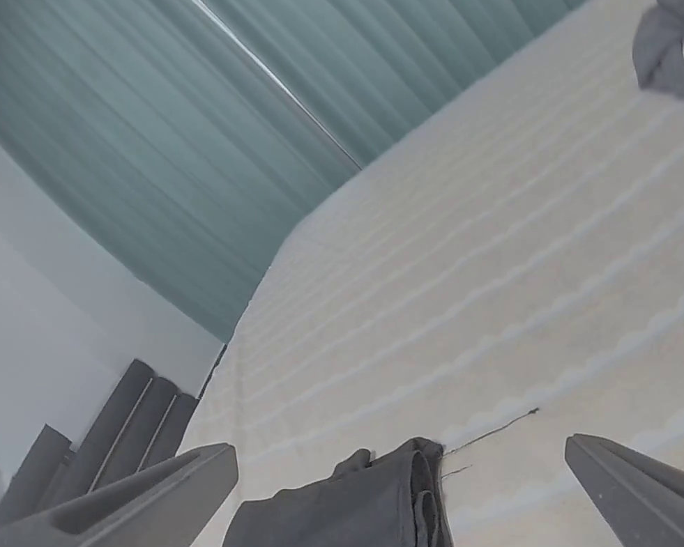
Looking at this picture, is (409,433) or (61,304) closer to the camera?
(409,433)

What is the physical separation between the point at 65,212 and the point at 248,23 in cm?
174.6

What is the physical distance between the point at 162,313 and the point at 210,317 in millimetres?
323

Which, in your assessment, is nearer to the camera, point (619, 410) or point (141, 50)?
point (619, 410)

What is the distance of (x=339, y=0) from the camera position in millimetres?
1283

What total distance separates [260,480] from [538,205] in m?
0.522

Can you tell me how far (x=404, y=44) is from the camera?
1.351m

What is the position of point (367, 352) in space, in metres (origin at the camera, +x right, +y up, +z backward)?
(0.033, -0.108, -0.491)

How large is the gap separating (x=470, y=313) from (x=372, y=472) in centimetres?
19.7

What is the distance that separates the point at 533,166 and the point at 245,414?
646 mm

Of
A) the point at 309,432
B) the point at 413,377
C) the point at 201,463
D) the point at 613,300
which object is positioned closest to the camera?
the point at 201,463

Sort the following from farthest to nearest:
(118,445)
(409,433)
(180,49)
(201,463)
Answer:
(118,445)
(180,49)
(409,433)
(201,463)

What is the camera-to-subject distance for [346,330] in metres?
0.580

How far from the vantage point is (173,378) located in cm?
219.5

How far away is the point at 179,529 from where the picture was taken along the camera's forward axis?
67 millimetres

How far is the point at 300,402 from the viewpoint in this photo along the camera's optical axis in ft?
1.739

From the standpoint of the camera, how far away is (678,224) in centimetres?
23.5

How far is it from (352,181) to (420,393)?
1.193 metres

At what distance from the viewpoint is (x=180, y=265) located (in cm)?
223.2

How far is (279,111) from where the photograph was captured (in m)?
1.603

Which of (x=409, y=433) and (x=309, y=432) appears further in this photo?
(x=309, y=432)

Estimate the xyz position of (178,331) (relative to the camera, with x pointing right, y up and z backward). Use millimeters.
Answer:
(-1118, -392, -2391)

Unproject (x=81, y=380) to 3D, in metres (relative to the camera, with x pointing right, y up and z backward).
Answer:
(-1.679, -0.676, -2.032)
